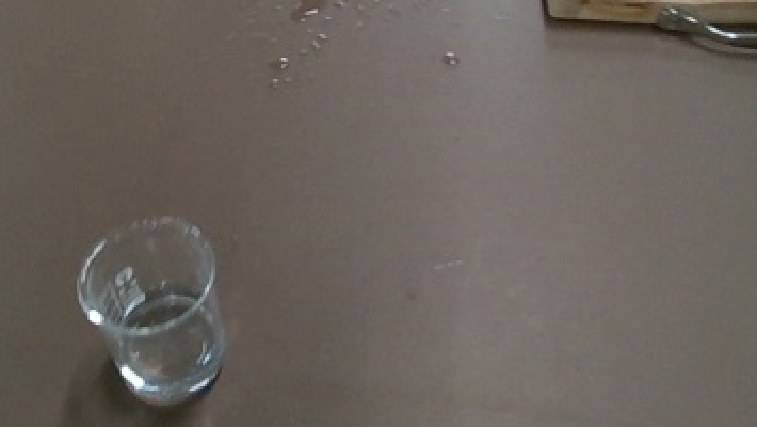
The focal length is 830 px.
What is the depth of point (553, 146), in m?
0.41
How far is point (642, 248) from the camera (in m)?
0.37
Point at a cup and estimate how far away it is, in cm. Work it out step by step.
Position in the image: (146, 278)
Edges: (120, 231), (208, 384)
Size in pixels = √((208 - 120)² + (384 - 231)²) = 177 px
Real size ≈ 7.6 cm
Depth = focal length × real size / size in pixels = 830 × 7.6 / 177 = 35.6 cm
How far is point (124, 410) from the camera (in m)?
0.32
